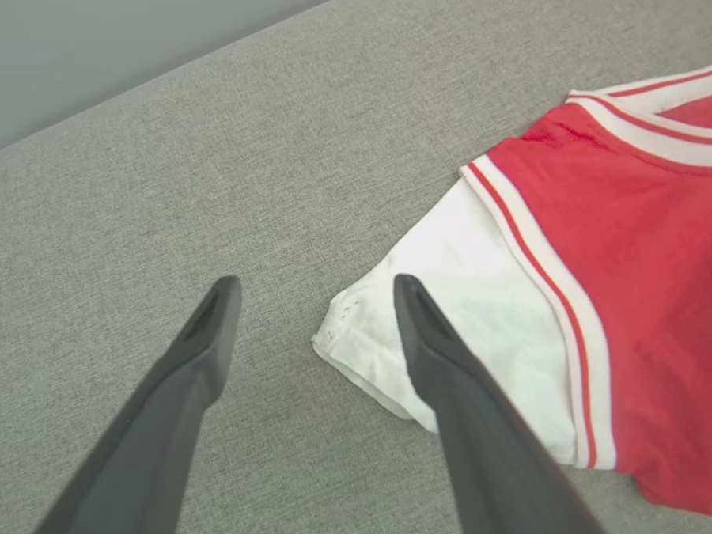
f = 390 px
Operator: what's the real distance point (152, 197) to point (463, 457)
Robot: I'd say 21.3 centimeters.
Operator: Depth estimate for point (327, 408), please.
Robot: The depth is 19.0 centimeters.
Operator: Point (152, 197) and point (612, 376): which one is nearer to the camera?
Robot: Point (612, 376) is the nearer one.
Operator: Depth estimate for point (380, 305), please.
Robot: 19.0 centimeters, roughly.
Operator: What's the z-distance of point (652, 527) from the camera?
Robot: The depth is 19.2 centimeters.
